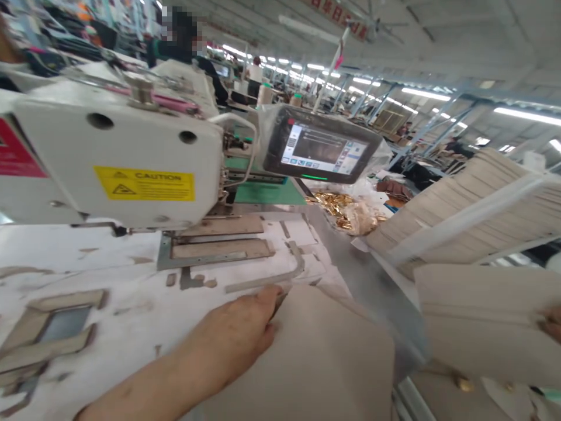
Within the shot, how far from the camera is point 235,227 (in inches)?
14.47

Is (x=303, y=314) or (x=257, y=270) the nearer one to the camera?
(x=303, y=314)

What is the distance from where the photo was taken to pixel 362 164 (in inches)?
14.84

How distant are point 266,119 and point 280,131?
35 millimetres

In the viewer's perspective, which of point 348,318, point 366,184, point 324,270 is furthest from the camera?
point 366,184

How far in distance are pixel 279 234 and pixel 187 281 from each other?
0.638ft

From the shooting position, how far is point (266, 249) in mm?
340

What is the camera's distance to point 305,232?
43.5 cm

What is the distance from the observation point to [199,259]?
295mm

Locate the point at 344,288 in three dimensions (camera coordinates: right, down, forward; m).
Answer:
(0.116, 0.187, 0.320)

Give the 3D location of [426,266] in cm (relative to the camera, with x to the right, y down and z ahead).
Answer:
(27.0, 13.9, 30.9)

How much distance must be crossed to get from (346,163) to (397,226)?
0.23 meters

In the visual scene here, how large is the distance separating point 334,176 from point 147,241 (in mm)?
369

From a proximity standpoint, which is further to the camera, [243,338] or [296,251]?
[296,251]

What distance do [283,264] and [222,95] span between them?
212.9 centimetres

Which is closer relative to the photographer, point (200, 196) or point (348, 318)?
point (200, 196)

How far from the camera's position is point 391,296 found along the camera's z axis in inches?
17.21

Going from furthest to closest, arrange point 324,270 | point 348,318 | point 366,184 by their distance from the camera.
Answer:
point 366,184
point 324,270
point 348,318

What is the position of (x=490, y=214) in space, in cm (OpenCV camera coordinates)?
(34.8, 0.9, 26.6)

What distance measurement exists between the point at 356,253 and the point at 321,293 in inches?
8.87

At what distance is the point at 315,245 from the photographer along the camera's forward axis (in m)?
0.41

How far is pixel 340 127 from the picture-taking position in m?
0.31

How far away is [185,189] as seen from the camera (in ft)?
0.62
